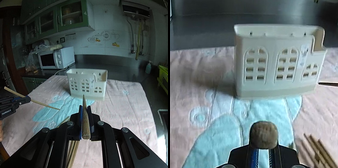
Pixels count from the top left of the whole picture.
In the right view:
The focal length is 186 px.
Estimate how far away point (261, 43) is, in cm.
32.6
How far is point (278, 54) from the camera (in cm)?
34.6
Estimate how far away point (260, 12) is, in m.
1.070
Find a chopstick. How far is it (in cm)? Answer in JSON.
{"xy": [263, 135], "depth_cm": 9.1}
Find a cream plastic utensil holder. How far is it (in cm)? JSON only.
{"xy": [278, 63], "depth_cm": 35.8}
